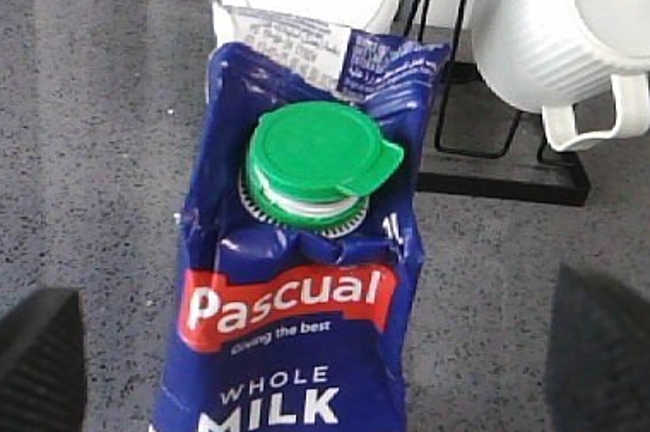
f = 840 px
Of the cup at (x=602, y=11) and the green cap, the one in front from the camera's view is the green cap.
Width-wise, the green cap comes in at 0.031m.
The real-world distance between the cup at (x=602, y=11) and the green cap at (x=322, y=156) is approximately 0.248m.
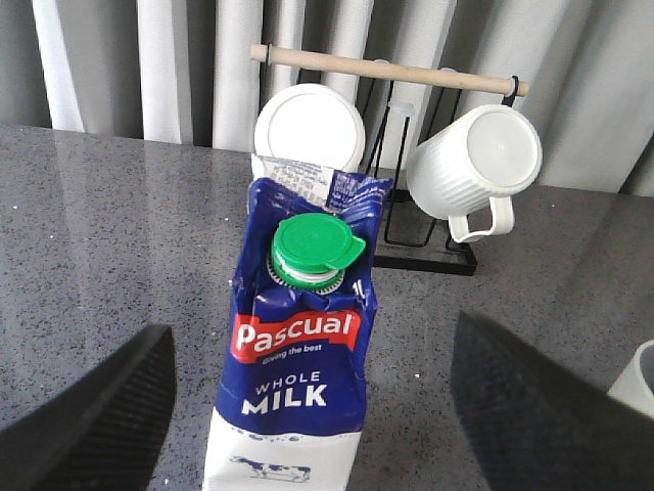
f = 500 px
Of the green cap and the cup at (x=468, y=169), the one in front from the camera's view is the green cap.
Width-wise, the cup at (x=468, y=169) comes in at 0.113m.
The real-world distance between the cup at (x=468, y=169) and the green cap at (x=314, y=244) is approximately 0.234m.
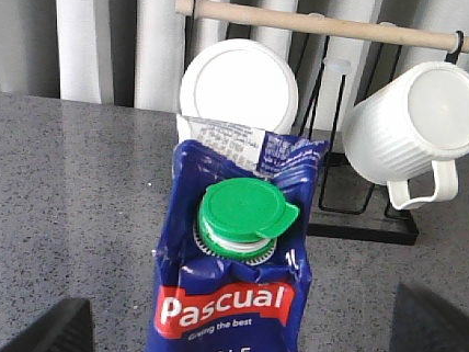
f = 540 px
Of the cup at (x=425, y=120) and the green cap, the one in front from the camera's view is the green cap.
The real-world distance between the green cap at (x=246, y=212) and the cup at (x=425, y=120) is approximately 0.246m.
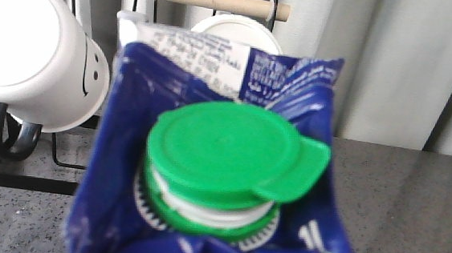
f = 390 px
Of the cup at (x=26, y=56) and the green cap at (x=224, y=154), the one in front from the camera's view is the green cap.
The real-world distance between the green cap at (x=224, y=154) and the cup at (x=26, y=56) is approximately 0.232m.
